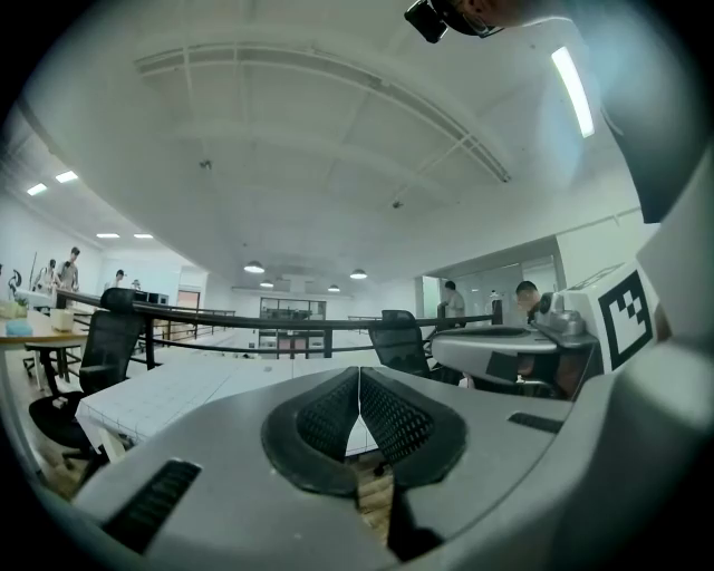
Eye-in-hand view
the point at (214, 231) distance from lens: 3456 millimetres.
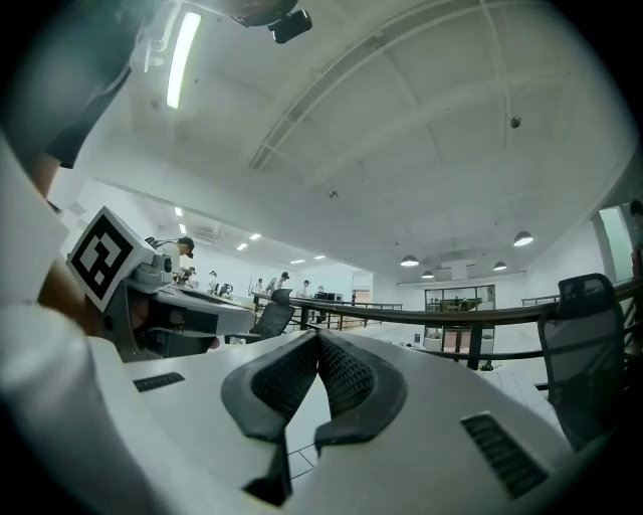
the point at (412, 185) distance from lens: 2777 millimetres.
